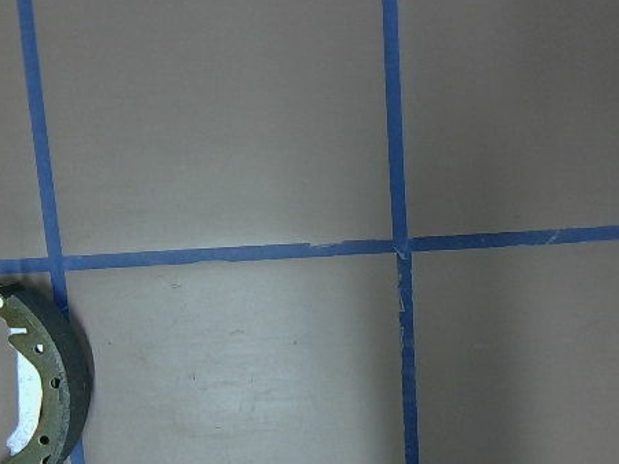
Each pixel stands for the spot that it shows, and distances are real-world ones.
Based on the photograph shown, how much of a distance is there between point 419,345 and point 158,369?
0.609ft

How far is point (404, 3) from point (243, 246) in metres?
0.194

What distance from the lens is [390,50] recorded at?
0.429 metres

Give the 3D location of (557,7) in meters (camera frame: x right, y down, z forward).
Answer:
(0.163, -0.147, 0.421)

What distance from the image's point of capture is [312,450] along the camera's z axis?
45.1cm

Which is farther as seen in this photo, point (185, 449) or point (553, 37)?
point (185, 449)

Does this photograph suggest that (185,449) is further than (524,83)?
Yes

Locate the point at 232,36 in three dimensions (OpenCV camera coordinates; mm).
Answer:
(-51, -129, 433)

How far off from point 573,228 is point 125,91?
0.317 m

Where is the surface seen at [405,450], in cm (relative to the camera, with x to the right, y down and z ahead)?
(6.9, 15.8, 44.8)

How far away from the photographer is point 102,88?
0.440 metres

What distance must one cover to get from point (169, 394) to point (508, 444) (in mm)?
245

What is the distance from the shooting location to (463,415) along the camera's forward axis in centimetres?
44.3

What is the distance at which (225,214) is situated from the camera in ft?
1.450

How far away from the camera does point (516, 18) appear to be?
1.387ft

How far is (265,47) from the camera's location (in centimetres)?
43.3

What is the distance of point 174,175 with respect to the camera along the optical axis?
1.450 feet

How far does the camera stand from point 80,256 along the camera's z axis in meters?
0.450

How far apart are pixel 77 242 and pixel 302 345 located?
17.2 cm

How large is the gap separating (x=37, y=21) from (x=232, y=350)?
257mm
